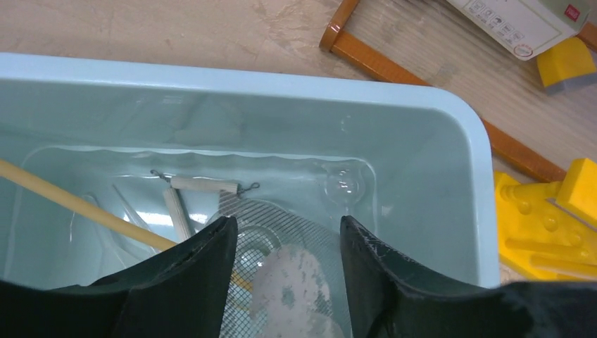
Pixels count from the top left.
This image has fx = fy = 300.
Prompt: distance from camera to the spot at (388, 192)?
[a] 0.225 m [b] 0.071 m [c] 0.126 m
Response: [a]

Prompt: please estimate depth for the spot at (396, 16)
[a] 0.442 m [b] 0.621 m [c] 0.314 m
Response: [c]

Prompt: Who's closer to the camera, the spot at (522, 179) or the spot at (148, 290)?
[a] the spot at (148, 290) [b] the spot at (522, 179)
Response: [a]

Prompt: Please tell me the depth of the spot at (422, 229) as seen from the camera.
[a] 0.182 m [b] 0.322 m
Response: [a]

